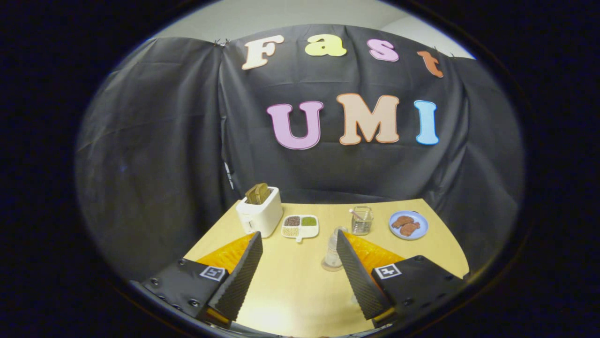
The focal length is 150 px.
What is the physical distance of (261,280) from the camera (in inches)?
14.20

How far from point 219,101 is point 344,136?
0.789 m

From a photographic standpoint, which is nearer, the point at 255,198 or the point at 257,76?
the point at 255,198

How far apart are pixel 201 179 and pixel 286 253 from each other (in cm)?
62.2

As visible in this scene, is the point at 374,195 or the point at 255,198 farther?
the point at 374,195

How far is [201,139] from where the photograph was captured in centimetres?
68.6

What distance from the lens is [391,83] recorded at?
0.615 m

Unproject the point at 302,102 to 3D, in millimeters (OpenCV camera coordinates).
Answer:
(-7, -445, 745)

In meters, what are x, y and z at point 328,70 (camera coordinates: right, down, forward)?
(0.134, -0.655, 0.646)

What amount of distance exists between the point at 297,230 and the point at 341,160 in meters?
0.489

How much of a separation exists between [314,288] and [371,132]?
2.741ft

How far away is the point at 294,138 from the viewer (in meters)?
0.832

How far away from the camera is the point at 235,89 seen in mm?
729

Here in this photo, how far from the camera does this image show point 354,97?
690 millimetres

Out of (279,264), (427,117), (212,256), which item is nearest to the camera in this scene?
(212,256)

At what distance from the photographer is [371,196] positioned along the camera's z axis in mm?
891

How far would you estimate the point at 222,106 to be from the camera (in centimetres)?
76.0

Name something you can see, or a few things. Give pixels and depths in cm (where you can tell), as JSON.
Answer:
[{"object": "white toaster", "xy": [260, 217], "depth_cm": 50.8}, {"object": "blue plate", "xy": [408, 224], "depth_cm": 54.3}, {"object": "wooden table", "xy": [295, 281], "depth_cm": 36.0}, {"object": "clear glass cup", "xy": [362, 220]}, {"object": "clear plastic bottle", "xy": [331, 251]}]
